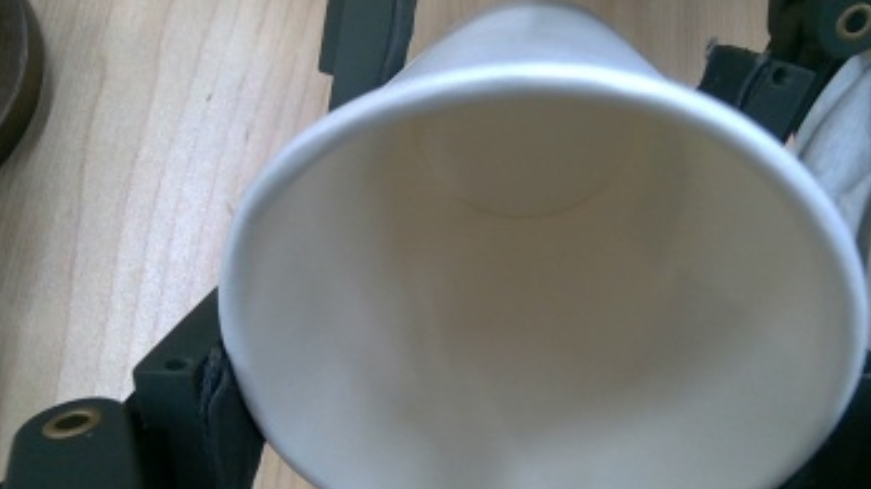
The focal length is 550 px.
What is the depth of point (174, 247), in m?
0.163
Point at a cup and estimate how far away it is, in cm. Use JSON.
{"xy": [510, 224], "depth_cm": 11.7}
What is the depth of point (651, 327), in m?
0.087
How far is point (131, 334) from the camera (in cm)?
15.5
